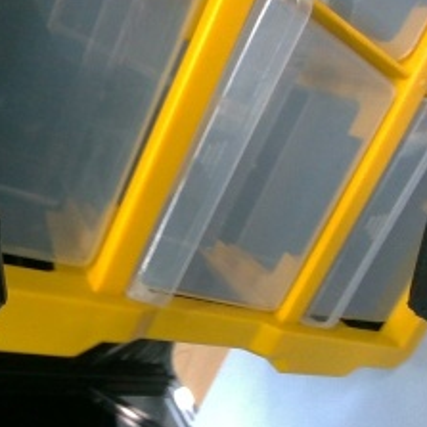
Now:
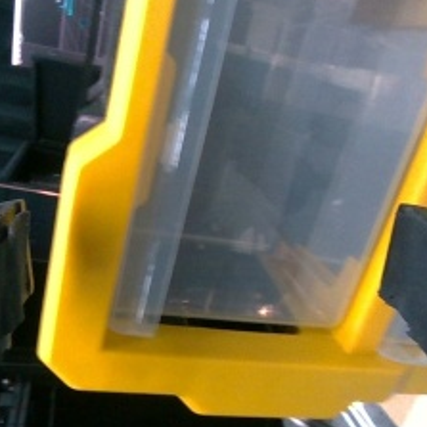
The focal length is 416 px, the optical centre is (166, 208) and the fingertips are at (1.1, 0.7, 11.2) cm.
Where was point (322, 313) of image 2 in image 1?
[79, 252]
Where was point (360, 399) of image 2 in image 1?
[103, 337]
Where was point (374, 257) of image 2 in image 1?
[122, 205]
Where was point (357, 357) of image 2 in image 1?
[102, 296]
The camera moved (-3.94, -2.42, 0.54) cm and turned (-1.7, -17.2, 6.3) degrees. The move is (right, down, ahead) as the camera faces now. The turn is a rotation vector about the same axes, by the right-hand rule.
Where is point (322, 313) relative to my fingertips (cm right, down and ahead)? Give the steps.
Match in image 1: (79, 252)
Lens distortion: small
Without the rotation = (79, 252) rotated by (1.7, 17.2, -6.3) degrees = (210, 241)
Disparity in x = 210 - 322 = -112 px
Pixels from centre = 210 - 166 = 44 px
Depth = (focal length · move right - pixels from centre · move ahead) / disparity = (416 · (-3.94) - 44 · 0.54) / (-112) = (-1639.04 - 23.76) / (-112) = -1662.8 / (-112) = 14.8 cm
Right of the camera = (x - centre x) · depth / focal length = (322 - 166) · 14.8 / 416 = 5.6 cm
Down from the camera = (y - centre y) · depth / focal length = (313 - 208) · 14.8 / 416 = 3.7 cm
Offset = (right, down, depth) - fingertips = (5.6, 3.7, 14.8) - (1.1, 0.7, 11.2) = (4.5, 3.0, 3.6) cm
Between the fingers? no
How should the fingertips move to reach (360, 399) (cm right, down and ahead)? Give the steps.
Match in image 1: (103, 337)
Lens distortion: small
Without the rotation = (103, 337) rotated by (1.7, 17.2, -6.3) degrees = (242, 323)
Disparity in x = 242 - 360 = -118 px
Pixels from centre = 242 - 166 = 76 px
Depth = (focal length · move right - pixels from centre · move ahead) / disparity = (416 · (-3.94) - 76 · 0.54) / (-118) = (-1639.04 - 41.04) / (-118) = -1680.08 / (-118) = 14.2 cm
Right of the camera = (x - centre x) · depth / focal length = (360 - 166) · 14.2 / 416 = 6.6 cm
Down from the camera = (y - centre y) · depth / focal length = (399 - 208) · 14.2 / 416 = 6.5 cm
Offset = (right, down, depth) - fingertips = (6.6, 6.5, 14.2) - (1.1, 0.7, 11.2) = (5.5, 5.8, 3.0) cm
Between the fingers? no
